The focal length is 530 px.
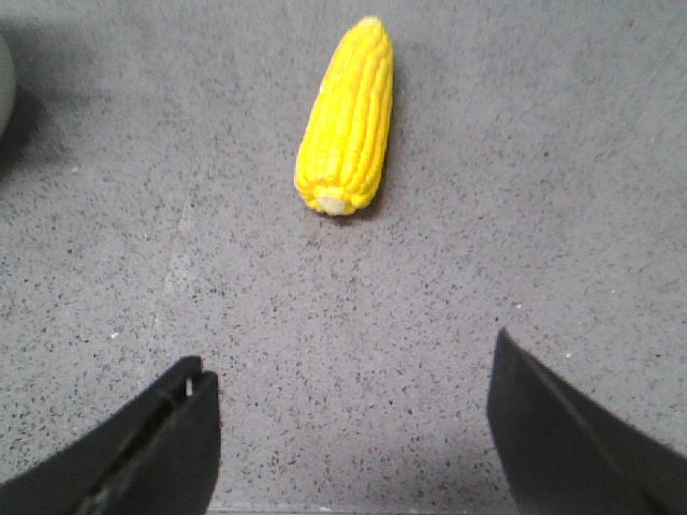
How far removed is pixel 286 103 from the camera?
391 mm

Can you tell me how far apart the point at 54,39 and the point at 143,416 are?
18.04 inches

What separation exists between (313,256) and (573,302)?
147 mm

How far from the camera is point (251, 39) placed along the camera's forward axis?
43.8 cm

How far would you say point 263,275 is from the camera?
12.11 inches

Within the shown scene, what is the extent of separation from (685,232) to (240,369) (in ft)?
0.883

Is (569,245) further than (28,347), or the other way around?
(569,245)

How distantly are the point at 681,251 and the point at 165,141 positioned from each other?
334 mm

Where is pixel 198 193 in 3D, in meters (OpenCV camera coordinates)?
(-0.092, -0.033, 0.344)

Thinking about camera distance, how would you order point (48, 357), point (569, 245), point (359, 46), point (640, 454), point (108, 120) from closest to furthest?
point (640, 454), point (48, 357), point (569, 245), point (359, 46), point (108, 120)

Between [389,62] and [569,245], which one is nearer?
[569,245]

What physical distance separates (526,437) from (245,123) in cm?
32.5

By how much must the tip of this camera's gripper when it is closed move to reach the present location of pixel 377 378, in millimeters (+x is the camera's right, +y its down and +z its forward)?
(16, 36, 154)

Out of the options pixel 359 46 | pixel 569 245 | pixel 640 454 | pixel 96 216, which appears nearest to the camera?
pixel 640 454

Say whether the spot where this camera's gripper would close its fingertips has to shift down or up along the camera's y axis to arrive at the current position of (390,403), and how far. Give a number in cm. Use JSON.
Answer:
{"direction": "down", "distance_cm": 4.7}

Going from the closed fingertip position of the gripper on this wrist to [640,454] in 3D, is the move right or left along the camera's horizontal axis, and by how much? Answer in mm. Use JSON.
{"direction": "right", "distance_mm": 38}

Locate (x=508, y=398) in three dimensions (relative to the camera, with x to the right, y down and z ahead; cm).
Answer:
(3.3, 3.0, 10.3)

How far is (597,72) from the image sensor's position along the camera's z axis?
400mm

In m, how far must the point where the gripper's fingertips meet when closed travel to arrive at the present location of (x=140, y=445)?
0.049

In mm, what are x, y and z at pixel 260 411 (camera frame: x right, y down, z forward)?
(-39, 82, 263)

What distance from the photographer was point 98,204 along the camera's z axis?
1.118ft

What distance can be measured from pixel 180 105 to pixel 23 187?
0.119 meters

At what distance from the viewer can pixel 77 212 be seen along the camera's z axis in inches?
13.30

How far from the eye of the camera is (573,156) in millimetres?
353

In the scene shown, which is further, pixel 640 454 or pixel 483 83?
pixel 483 83

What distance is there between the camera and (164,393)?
9.4cm

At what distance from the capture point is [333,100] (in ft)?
1.071
